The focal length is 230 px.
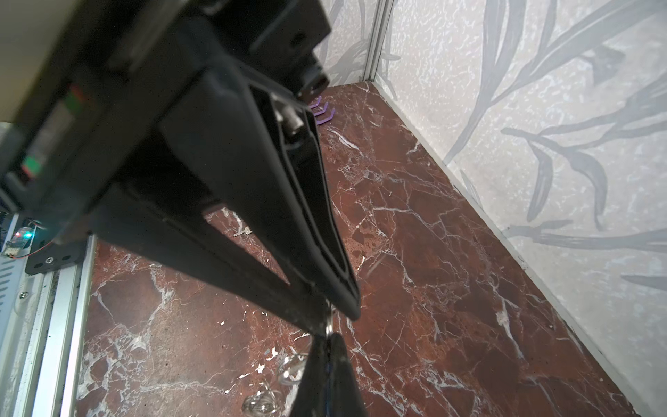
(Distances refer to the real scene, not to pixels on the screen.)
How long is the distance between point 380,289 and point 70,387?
0.439m

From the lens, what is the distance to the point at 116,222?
0.204 feet

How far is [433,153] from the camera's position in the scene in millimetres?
603

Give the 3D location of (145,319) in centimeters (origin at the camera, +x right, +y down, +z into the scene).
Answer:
(-26.5, 15.0, 34.5)

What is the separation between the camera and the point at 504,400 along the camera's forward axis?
1.082ft

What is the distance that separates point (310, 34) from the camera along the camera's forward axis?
0.087 meters

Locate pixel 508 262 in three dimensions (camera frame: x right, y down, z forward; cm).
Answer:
(34.7, 9.3, 44.3)

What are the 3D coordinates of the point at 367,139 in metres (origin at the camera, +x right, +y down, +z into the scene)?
(0.107, -0.169, 0.598)

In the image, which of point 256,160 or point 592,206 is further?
point 592,206

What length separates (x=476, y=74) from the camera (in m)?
0.476

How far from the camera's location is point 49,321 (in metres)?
0.334

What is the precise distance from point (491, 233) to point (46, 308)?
76.2 centimetres

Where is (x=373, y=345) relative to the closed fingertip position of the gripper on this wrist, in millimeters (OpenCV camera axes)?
(75, 140, 258)

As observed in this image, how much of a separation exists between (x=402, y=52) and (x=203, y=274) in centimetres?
75.3

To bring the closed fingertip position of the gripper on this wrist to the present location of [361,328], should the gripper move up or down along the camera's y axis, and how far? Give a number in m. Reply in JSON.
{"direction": "down", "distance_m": 0.121}

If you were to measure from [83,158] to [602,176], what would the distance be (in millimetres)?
549

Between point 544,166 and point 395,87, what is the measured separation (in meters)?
0.438

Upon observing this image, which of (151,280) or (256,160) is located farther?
(151,280)

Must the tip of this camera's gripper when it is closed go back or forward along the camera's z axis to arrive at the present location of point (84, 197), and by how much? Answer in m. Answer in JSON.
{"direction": "back", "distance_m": 0.034}

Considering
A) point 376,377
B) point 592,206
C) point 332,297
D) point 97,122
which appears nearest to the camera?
point 97,122

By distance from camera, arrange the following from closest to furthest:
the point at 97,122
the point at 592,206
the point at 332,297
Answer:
the point at 97,122
the point at 332,297
the point at 592,206

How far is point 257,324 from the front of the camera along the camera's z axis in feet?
1.164

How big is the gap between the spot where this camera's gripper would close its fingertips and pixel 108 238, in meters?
0.079

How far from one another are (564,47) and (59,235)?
0.566m

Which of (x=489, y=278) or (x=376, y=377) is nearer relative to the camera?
(x=376, y=377)

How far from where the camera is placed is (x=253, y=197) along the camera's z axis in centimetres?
6.0

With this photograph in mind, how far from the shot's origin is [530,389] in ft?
1.113
